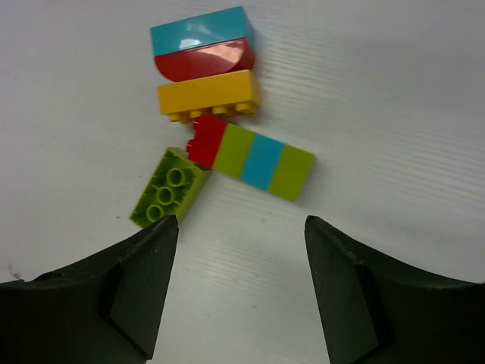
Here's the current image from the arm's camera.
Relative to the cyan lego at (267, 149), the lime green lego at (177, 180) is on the left in the image.
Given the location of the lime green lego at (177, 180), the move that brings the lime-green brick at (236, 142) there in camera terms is 4.3 cm to the left, 2.3 cm down and 2.9 cm forward.
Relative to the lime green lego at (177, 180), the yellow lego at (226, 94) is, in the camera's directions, 3.6 cm to the right, 5.3 cm up and 2.9 cm back.
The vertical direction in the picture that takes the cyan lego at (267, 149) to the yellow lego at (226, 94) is up.
